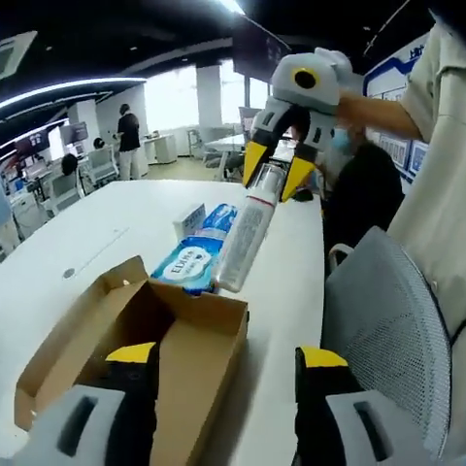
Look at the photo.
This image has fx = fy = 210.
60mm: is the bottle at (243, 238) wider than that?
a) Yes b) No
b
Looking at this photo, is the bottle at (243, 238) or the brown shoe box at (151, 336) farther from where the picture was taken?
a) the brown shoe box b) the bottle
a
What is the distance between the camera and the small white carton at (189, 221)?
a) 1044mm b) 728mm c) 507mm
c
